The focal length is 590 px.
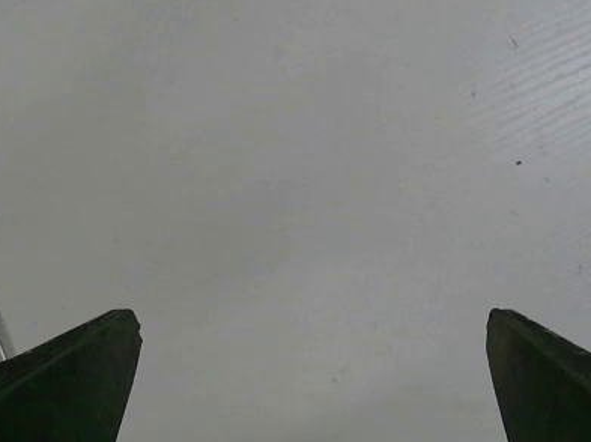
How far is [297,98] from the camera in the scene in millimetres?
350

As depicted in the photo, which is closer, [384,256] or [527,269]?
[527,269]

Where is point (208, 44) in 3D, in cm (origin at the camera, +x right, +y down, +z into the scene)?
(-5.2, -10.7, 36.7)

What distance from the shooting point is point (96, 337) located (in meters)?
0.129

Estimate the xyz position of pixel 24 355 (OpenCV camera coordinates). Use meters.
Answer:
(-0.051, 0.025, 0.112)

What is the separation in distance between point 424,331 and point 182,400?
157mm

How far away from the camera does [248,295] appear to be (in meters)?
0.354

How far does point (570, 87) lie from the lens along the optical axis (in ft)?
1.005

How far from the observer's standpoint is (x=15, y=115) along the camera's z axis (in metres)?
0.406

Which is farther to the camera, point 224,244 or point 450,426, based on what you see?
point 224,244

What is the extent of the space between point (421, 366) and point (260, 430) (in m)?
0.106

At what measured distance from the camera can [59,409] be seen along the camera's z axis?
11.1 cm

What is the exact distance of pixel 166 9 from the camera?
1.233 ft

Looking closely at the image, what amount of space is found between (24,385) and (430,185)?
261 mm

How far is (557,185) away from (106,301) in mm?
281

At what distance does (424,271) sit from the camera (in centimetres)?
32.5

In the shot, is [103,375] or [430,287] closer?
[103,375]

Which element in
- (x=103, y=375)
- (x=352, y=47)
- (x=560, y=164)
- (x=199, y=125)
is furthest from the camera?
(x=199, y=125)

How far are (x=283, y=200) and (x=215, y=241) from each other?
0.162ft

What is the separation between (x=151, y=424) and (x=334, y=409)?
0.121m

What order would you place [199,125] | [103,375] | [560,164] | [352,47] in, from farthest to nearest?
1. [199,125]
2. [352,47]
3. [560,164]
4. [103,375]

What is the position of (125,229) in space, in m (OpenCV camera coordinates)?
(-0.107, 0.006, 0.380)

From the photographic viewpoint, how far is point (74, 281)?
39.0 cm
